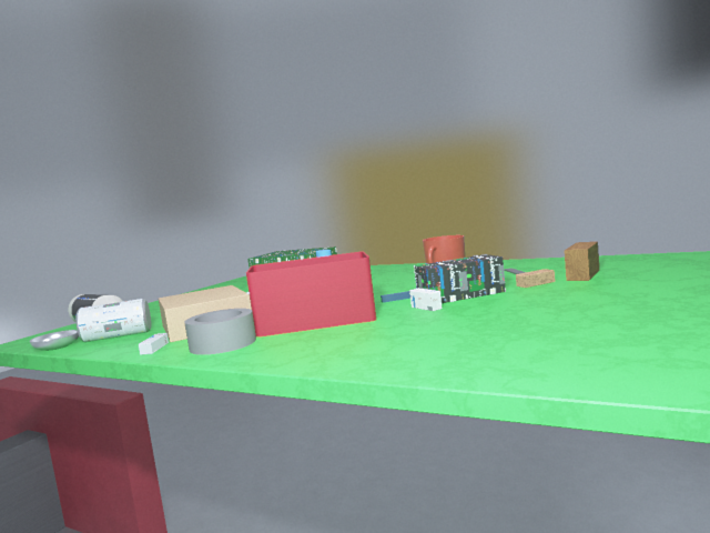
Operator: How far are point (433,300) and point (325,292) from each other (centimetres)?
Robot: 18.8 centimeters
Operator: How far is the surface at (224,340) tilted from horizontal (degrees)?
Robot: 90 degrees
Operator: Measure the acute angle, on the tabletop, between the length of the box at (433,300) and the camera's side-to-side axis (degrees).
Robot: 59 degrees
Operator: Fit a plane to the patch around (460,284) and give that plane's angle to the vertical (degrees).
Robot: 0 degrees
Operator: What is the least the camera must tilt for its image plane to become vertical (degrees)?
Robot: 7 degrees
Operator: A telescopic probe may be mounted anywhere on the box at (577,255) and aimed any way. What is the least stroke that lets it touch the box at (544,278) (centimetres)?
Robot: 2.1 centimeters
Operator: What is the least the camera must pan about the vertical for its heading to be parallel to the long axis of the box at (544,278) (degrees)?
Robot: 70 degrees
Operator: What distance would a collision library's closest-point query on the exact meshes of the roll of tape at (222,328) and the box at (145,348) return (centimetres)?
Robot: 5.9 centimeters
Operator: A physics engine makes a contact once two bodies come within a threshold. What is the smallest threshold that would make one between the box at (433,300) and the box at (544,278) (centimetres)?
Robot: 19.9 centimeters
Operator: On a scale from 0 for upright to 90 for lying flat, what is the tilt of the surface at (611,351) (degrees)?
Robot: 90 degrees
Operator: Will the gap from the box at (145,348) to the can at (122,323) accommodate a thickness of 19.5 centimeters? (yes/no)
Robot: no
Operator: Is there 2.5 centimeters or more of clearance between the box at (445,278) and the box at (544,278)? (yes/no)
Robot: yes
